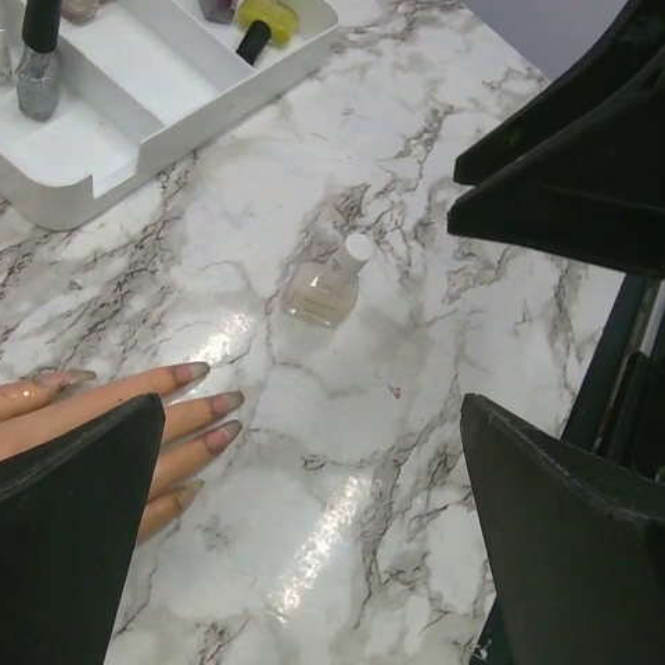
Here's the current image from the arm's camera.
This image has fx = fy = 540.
| the unheld white-capped polish bottle at (322, 290) distance from fingertips | 14.8 cm |
| the white tray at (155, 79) distance from fingertips | 29.0 cm |
| the marble distance from fingertips | 14.5 cm |
